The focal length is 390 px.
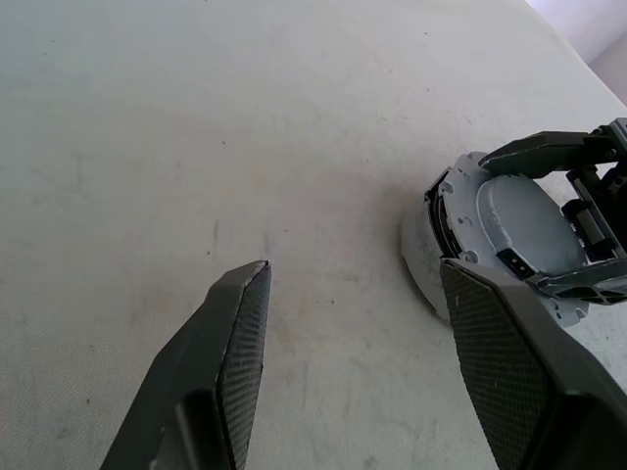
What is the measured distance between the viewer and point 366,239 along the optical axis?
0.620 feet

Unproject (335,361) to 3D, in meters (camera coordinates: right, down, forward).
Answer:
(0.008, 0.047, 0.150)

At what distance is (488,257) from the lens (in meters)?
0.164

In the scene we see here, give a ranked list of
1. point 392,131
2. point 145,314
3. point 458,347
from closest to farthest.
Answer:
point 458,347 → point 145,314 → point 392,131

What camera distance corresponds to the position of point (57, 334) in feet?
0.397

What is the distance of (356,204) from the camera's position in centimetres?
19.9

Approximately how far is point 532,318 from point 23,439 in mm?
131

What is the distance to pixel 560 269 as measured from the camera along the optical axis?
0.170m

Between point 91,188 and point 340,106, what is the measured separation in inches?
5.83

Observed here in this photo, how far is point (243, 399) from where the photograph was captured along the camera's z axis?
0.238ft

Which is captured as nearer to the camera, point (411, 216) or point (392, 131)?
point (411, 216)

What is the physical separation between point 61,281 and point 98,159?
56mm

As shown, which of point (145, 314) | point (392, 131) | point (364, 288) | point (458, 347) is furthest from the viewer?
point (392, 131)

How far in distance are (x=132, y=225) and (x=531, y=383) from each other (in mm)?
140

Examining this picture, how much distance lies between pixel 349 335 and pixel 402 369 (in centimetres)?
2.6

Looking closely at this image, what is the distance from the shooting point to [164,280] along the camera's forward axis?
5.62 inches

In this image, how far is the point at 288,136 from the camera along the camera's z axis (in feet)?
0.672

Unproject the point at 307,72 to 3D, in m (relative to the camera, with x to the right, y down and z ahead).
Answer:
(-0.005, -0.105, 0.242)

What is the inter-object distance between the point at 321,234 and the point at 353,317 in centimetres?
4.1

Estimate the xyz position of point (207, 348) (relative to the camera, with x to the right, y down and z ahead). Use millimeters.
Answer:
(-18, 18, 66)

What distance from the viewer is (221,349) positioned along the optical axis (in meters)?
0.065

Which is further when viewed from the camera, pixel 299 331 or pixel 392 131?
pixel 392 131
